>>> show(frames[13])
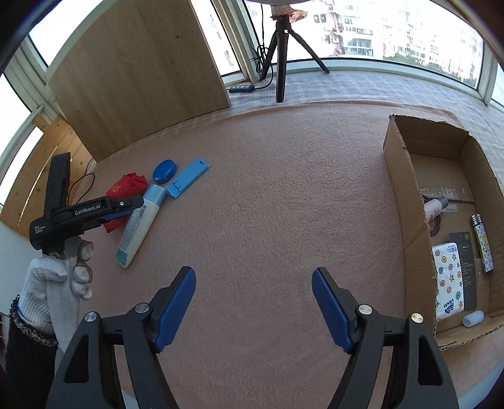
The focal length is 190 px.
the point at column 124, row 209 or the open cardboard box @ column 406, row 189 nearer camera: The open cardboard box @ column 406, row 189
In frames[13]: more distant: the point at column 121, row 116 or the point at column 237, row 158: The point at column 121, row 116
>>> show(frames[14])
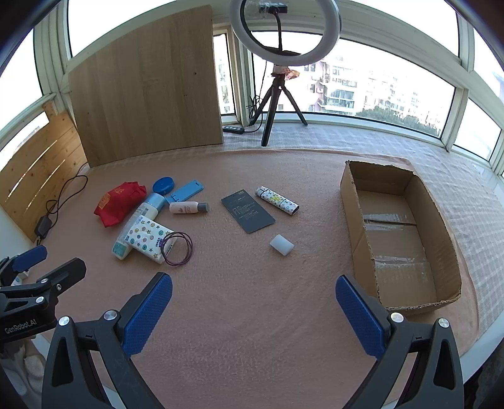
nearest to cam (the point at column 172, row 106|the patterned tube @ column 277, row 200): The patterned tube @ column 277, row 200
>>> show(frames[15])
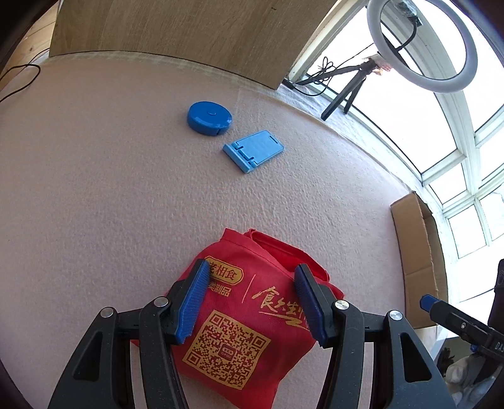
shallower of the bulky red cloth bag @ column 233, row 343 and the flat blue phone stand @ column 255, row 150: The bulky red cloth bag
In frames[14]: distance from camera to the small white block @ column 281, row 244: 10.8 inches
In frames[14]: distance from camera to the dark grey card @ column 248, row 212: 13.0 inches
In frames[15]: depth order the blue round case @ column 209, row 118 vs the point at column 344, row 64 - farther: The point at column 344, row 64
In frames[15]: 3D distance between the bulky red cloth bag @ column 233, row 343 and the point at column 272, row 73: 15.4 inches
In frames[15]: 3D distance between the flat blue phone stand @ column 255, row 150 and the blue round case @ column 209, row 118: 2.4 inches
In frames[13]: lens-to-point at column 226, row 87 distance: 17.2 inches
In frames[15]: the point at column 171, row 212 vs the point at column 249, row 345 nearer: The point at column 249, row 345
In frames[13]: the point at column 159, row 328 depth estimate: 2.4 inches
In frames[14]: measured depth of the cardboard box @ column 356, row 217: 9.8 inches
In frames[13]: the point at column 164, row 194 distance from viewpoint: 11.3 inches
